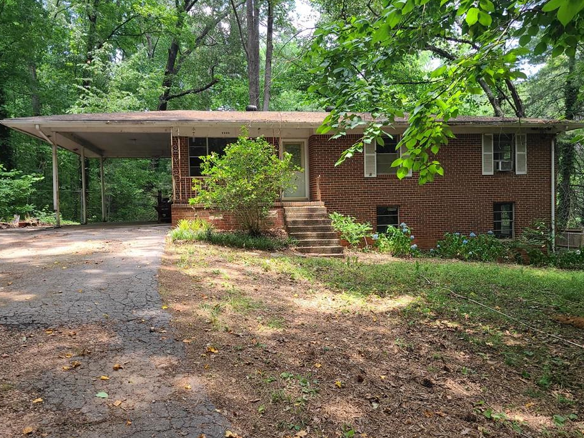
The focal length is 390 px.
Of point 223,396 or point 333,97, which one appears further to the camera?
point 333,97

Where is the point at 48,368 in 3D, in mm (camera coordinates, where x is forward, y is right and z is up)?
(3142, -1962, -1199)

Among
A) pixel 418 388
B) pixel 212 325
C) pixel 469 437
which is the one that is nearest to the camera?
pixel 469 437

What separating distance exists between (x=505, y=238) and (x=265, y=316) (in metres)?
12.0

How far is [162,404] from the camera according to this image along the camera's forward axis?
9.16 feet

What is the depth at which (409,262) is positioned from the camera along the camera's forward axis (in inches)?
394

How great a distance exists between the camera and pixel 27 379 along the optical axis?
2966 millimetres

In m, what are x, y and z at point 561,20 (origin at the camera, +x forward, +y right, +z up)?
(2.13, 1.45, 1.06)

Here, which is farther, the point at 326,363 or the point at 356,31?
the point at 356,31

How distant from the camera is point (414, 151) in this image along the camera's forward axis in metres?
4.09

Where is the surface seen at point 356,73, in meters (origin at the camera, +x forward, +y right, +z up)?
(5.09, 0.82, 1.87)

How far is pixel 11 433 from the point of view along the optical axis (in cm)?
239

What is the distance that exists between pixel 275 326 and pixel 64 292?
2.71 m

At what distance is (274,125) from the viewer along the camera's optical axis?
12519 mm

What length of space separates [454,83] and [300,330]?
313cm

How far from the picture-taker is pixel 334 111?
4472 mm

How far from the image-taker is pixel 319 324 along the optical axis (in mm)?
4846

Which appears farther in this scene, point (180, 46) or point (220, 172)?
point (180, 46)

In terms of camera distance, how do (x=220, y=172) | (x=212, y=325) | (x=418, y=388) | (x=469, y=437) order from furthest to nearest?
1. (x=220, y=172)
2. (x=212, y=325)
3. (x=418, y=388)
4. (x=469, y=437)

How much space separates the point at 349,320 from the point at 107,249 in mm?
5490

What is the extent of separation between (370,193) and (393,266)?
4.59 metres

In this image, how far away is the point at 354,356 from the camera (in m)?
3.97

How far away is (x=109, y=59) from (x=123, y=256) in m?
22.6
